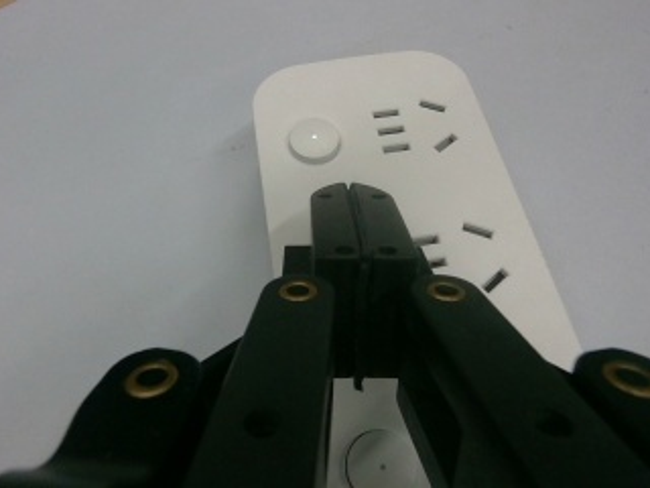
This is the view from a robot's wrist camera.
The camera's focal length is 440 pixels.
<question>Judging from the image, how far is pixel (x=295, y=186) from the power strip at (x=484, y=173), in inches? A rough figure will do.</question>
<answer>Approximately 2 inches</answer>
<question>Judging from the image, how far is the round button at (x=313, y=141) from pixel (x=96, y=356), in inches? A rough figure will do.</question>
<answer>Approximately 4 inches</answer>
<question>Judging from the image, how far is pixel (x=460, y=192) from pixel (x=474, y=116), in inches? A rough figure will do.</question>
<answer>Approximately 1 inch</answer>
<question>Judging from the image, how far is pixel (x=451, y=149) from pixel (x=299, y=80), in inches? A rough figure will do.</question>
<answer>Approximately 2 inches</answer>
